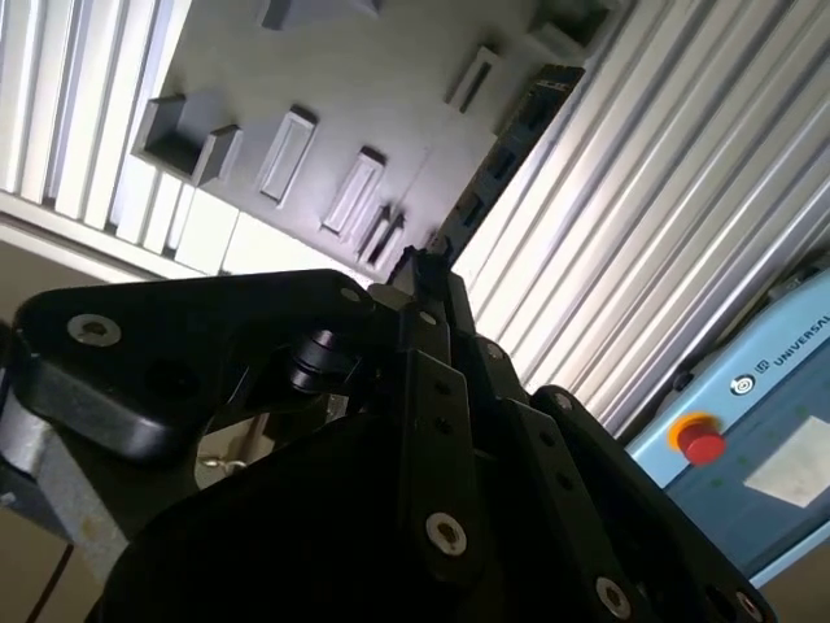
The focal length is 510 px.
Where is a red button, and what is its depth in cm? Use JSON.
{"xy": [702, 444], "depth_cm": 35.4}
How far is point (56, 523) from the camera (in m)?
0.074
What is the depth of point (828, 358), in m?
0.355
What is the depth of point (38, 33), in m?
0.291
